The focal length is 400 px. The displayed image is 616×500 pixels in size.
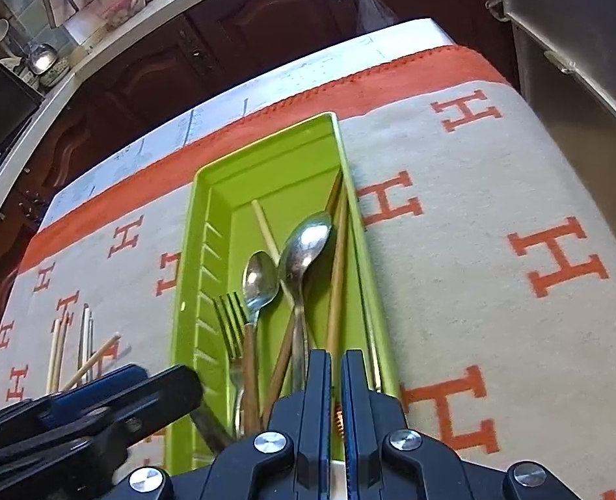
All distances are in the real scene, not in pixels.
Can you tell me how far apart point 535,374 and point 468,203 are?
0.12m

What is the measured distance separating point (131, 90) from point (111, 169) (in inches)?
21.01

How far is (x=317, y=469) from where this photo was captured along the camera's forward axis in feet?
0.24

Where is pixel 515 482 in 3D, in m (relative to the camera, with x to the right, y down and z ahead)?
(0.039, 0.045, 0.059)

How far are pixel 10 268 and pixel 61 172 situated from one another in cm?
28.3

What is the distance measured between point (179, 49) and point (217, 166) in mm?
752

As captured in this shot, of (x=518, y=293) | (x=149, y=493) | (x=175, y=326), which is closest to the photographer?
(x=149, y=493)

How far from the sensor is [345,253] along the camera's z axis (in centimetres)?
24.2

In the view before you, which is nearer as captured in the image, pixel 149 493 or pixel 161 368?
pixel 149 493

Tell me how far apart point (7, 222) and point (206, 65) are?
23.39 inches

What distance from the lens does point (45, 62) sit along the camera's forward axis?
2.985 ft

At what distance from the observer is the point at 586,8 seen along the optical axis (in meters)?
0.43

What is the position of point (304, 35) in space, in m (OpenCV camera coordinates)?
(-0.014, -0.517, 0.862)

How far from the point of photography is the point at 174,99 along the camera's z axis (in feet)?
3.17

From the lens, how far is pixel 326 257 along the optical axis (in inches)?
9.89

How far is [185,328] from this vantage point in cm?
22.0

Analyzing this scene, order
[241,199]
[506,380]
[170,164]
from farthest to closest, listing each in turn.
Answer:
[170,164] > [241,199] > [506,380]

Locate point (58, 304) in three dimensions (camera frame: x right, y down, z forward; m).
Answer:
(-0.284, 0.058, 0.386)

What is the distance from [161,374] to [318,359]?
66 mm

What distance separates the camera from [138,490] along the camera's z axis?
6.1 centimetres

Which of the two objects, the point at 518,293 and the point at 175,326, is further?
the point at 175,326

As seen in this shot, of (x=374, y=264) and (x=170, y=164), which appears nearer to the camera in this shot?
(x=374, y=264)

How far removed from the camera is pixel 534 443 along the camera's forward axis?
143 millimetres
